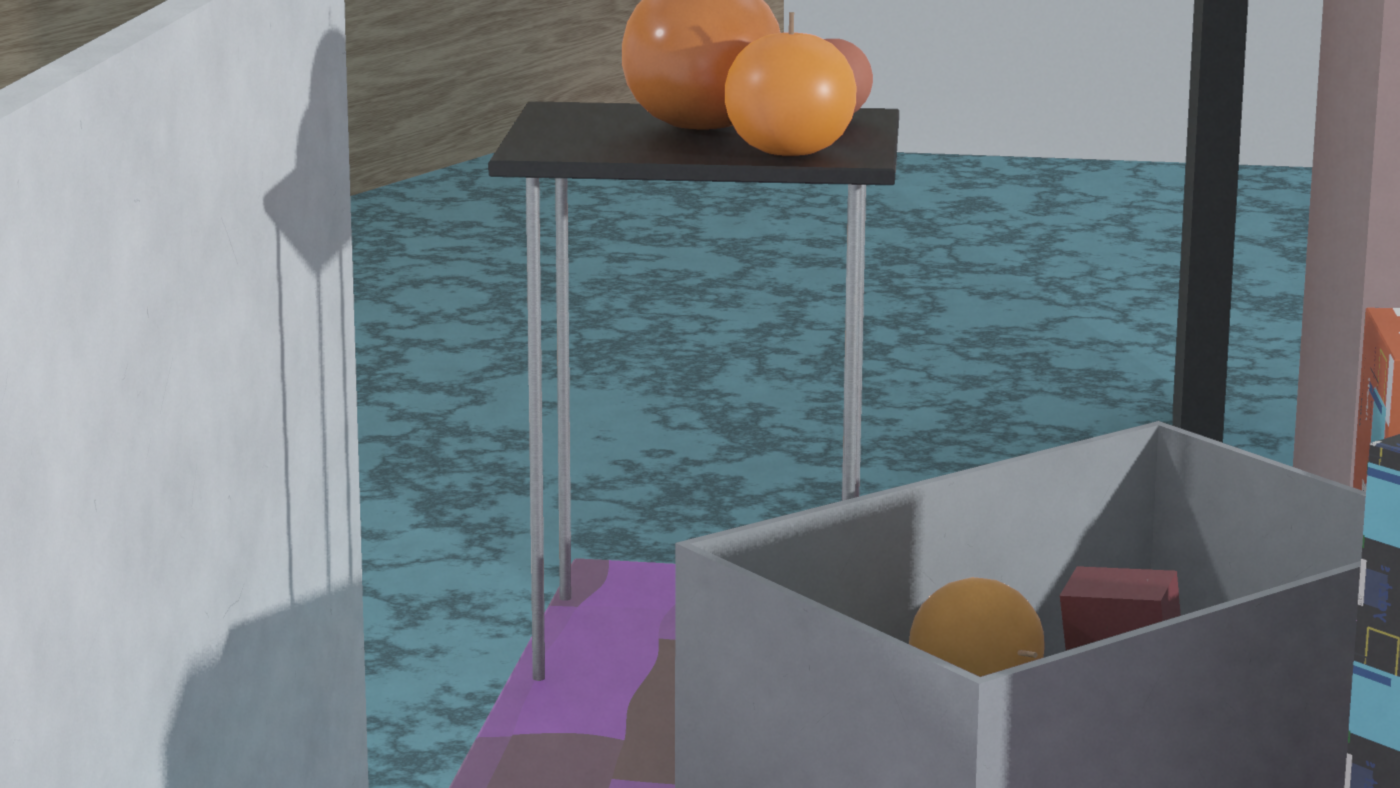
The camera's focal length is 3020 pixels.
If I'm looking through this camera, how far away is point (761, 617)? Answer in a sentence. The camera is separated from point (761, 617) by 1.29 meters.
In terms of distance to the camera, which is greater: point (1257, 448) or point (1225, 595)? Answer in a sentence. Measured from the camera, the farther of point (1257, 448) and point (1225, 595) is point (1257, 448).
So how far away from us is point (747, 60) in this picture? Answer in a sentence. Relative to the camera, point (747, 60) sits at a depth of 1.40 meters.
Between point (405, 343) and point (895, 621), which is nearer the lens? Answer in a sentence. Between point (895, 621) and point (405, 343), the one that comes first in depth is point (895, 621).
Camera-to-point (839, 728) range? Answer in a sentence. The distance between the lens and point (839, 728) is 1.26 meters.
